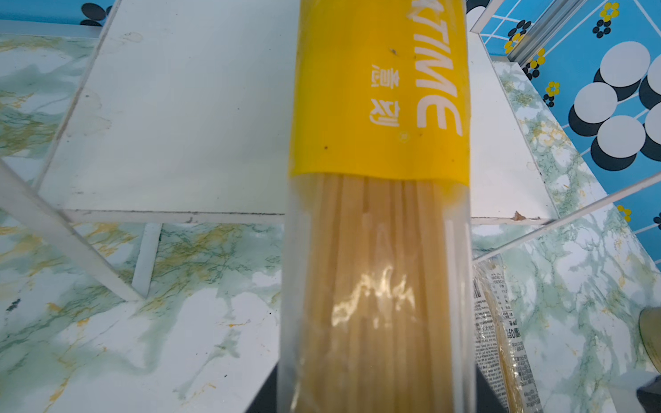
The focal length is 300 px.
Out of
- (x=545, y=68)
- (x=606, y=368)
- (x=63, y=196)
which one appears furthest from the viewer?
(x=545, y=68)

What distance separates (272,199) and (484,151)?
0.157 metres

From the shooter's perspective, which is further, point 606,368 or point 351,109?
point 606,368

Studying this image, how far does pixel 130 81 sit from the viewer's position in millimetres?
156

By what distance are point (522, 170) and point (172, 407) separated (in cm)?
30.4

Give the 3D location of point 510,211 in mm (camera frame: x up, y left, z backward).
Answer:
(-3, -124, -191)

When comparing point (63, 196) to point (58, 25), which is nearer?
point (63, 196)

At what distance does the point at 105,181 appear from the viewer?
0.137 m

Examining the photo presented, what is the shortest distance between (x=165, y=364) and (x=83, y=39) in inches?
12.75

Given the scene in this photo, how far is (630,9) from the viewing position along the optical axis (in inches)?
17.06

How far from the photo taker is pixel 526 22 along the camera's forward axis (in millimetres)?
553

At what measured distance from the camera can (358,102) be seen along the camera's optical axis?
83mm

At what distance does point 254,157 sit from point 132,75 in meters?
0.071

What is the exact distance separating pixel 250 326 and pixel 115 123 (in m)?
0.189

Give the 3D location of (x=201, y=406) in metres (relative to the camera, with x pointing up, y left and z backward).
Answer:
(-0.134, 0.091, -0.256)

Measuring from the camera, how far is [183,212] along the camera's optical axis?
0.139 metres

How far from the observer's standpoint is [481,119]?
22.2cm

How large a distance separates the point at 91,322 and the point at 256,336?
0.116m

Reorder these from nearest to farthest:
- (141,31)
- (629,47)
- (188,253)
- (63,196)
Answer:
(63,196)
(141,31)
(188,253)
(629,47)

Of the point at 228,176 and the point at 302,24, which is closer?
the point at 302,24

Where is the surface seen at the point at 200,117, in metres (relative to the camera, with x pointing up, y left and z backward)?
(0.044, 0.065, -0.159)

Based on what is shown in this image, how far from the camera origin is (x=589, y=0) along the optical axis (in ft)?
1.592

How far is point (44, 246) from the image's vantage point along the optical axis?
270 mm
